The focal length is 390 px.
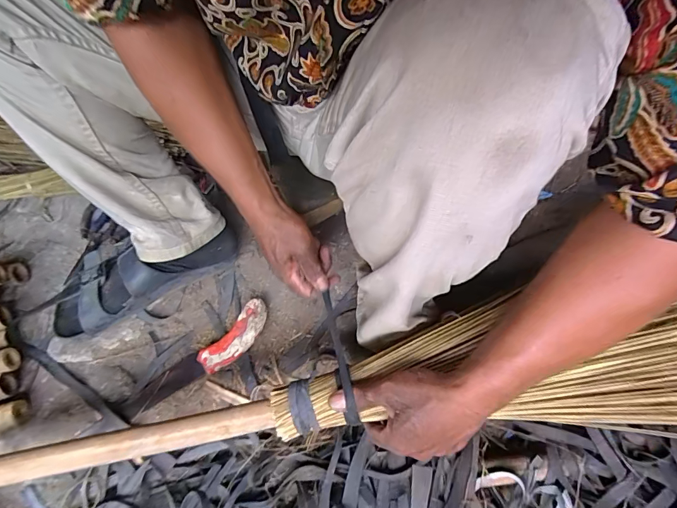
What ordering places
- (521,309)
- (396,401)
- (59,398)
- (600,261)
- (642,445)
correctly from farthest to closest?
(59,398)
(642,445)
(396,401)
(521,309)
(600,261)

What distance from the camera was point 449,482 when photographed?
1.657ft

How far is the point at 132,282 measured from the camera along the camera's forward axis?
0.562 meters

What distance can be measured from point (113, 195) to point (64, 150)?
0.240ft

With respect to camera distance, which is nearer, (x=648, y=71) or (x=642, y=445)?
(x=648, y=71)

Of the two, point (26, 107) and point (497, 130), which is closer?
point (497, 130)

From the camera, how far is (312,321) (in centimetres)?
60.8

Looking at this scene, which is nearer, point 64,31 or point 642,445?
point 64,31

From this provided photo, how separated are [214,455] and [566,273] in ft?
1.693

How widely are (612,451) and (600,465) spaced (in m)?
0.024

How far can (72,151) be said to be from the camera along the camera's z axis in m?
0.455

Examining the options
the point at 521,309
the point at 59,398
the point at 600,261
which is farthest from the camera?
the point at 59,398

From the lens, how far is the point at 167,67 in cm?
35.9

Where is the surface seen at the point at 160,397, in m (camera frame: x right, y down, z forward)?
(-0.255, 0.205, 0.551)

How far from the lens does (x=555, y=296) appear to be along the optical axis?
1.020 ft

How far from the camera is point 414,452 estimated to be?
0.370m

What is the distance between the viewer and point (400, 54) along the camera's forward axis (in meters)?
0.176

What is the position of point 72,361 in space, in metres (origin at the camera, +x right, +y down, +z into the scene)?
(-0.400, 0.160, 0.576)

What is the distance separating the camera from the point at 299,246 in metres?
0.457

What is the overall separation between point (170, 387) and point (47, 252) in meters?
0.358

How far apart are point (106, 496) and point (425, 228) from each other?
589mm

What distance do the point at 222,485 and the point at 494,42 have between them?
59.5cm

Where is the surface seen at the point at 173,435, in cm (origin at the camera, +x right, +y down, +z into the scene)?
(-18.2, 20.0, 42.5)
